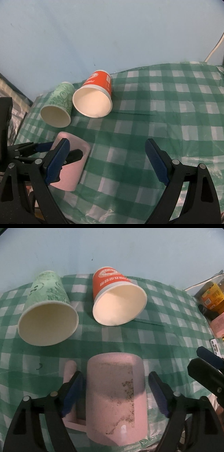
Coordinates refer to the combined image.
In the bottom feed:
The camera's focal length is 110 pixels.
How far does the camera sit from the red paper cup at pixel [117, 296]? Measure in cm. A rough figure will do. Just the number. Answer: 19
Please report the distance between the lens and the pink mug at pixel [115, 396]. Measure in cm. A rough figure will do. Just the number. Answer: 8
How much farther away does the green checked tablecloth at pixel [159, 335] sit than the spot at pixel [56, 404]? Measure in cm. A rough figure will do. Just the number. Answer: 15
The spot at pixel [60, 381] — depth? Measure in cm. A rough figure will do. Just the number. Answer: 14
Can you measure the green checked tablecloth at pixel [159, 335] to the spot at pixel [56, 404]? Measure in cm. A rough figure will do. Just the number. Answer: 22
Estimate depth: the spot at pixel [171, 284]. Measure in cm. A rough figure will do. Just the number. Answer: 32
